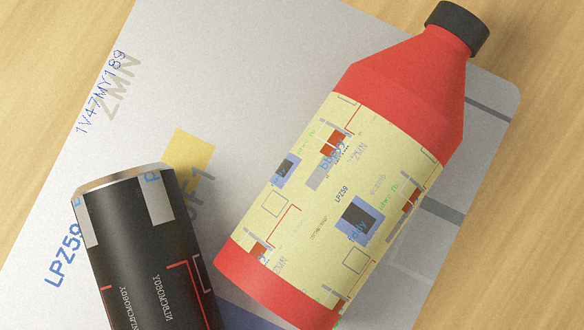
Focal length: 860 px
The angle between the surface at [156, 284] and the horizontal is 13°.
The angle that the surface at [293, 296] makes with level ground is 12°.
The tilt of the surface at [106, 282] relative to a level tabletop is 44°.
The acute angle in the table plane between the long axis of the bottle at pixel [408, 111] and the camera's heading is 39°.
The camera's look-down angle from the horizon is 87°.
